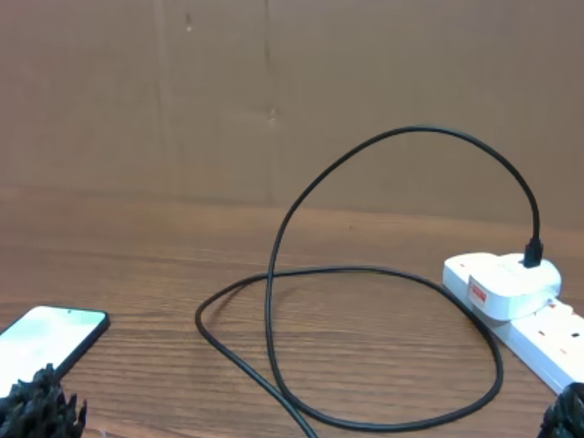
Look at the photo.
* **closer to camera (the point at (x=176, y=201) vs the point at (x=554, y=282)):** The point at (x=554, y=282).
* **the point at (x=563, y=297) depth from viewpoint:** 43.8 cm.
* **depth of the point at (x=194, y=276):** 49.6 cm.
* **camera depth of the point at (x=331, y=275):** 48.9 cm.
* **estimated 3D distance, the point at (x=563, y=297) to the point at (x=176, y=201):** 48.6 cm.
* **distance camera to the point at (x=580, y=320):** 36.3 cm.
